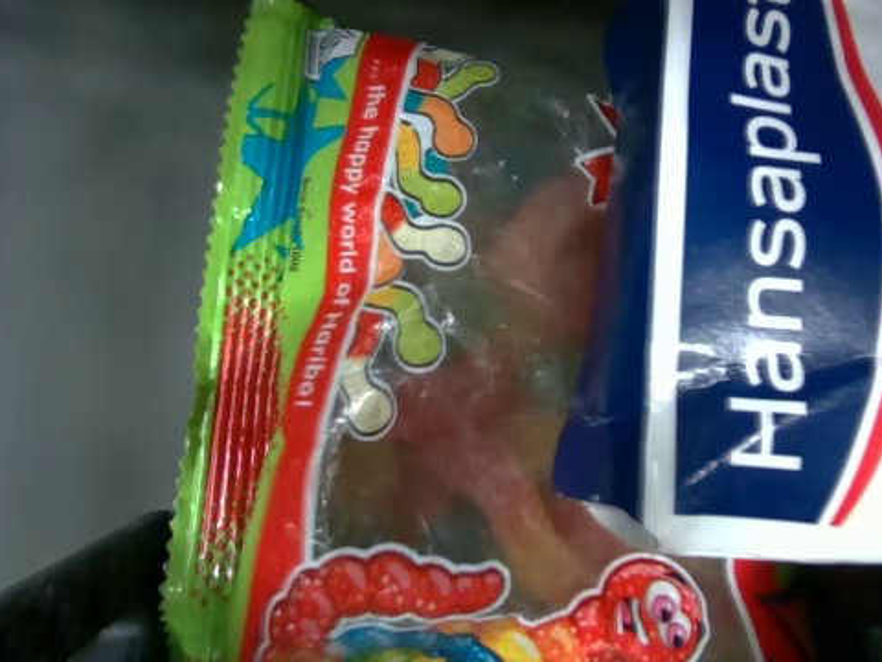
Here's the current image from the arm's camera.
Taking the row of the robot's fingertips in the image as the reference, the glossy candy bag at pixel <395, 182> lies above it.
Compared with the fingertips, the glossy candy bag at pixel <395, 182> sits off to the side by 0.015 m to the left.
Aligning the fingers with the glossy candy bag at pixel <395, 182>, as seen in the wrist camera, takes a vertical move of 0.052 m up.
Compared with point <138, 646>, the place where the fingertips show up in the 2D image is higher.
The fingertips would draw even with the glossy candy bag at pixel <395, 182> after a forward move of 0.023 m.
